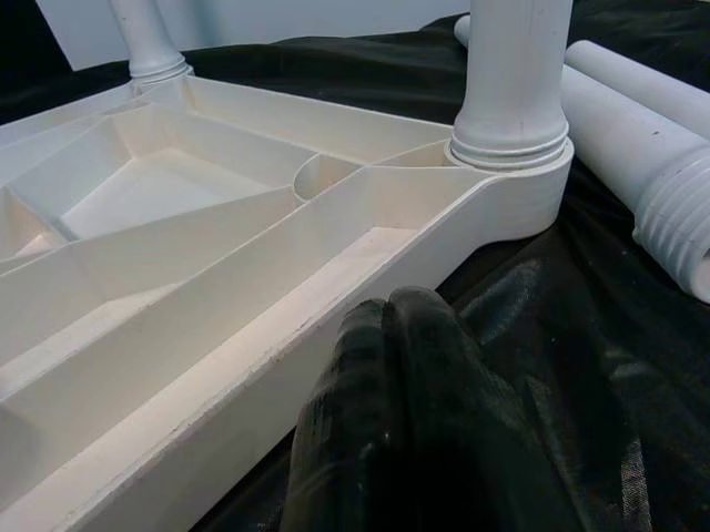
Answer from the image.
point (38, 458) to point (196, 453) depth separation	1 inch
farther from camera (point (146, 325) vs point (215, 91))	point (215, 91)
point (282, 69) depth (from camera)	18 inches
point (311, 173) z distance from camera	9 inches
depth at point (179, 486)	5 inches
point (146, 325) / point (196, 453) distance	2 inches
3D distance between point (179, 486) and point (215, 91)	13 inches
